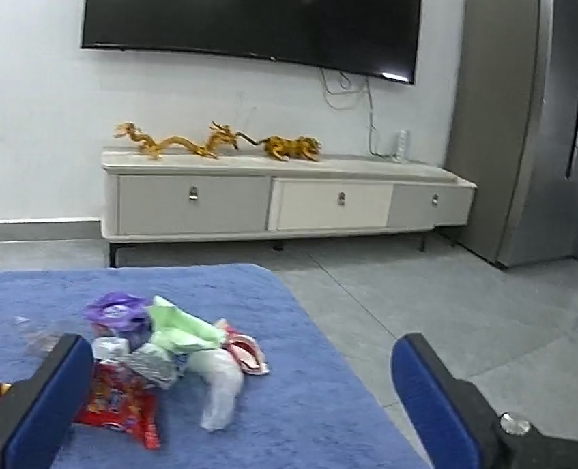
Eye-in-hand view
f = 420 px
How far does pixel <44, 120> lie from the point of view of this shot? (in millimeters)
That's 1427 millimeters.
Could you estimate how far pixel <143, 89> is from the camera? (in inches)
The depth is 61 inches.
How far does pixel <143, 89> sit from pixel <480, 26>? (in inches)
Just about 71 inches.
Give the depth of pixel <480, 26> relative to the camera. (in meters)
Pixel <480, 26> sits about 1.96 meters away.
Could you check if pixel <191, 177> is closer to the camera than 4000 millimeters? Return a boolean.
true
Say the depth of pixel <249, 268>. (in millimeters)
Maybe 621 millimeters.
